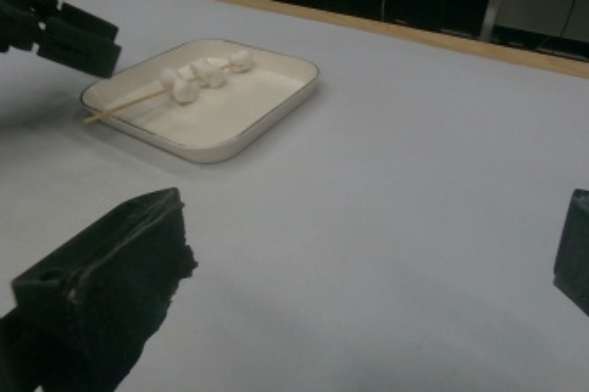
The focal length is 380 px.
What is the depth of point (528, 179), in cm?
24.8
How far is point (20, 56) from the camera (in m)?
0.389
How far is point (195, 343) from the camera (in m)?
0.165
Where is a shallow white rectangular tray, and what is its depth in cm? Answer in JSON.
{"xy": [204, 130], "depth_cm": 28.6}
